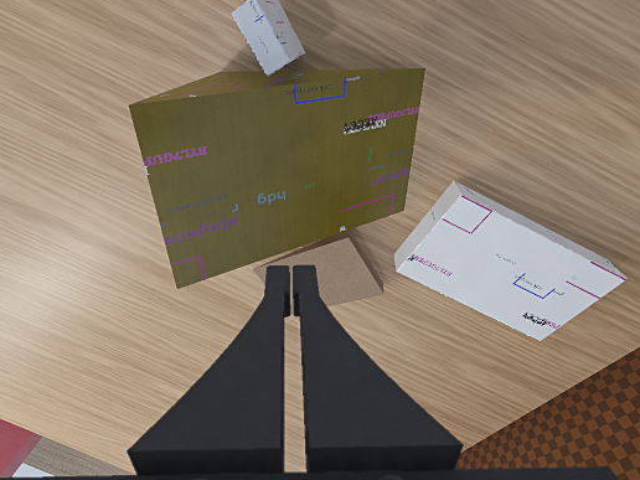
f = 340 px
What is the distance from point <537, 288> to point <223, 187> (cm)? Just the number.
28.5
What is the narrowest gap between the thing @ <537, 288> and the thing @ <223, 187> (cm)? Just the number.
1.9
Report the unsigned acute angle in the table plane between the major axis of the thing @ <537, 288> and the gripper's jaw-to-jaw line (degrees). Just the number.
25
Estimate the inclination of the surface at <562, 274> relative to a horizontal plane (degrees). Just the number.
0
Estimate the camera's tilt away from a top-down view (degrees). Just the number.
34
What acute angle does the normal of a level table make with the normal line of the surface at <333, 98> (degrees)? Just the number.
39
